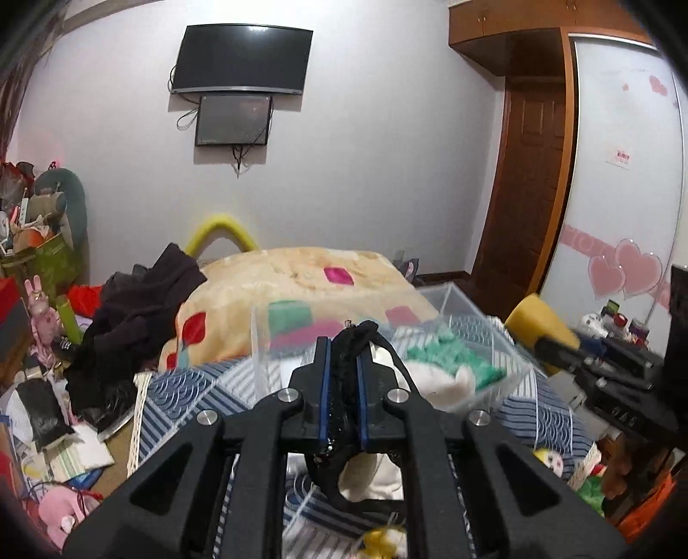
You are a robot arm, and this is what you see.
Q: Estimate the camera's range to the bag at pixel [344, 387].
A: 96 millimetres
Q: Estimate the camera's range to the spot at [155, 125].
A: 967 millimetres
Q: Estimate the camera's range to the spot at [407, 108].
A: 1475 millimetres
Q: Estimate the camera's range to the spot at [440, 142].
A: 1680 millimetres
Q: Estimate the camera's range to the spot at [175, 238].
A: 1294 millimetres
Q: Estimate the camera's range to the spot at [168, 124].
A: 1001 millimetres
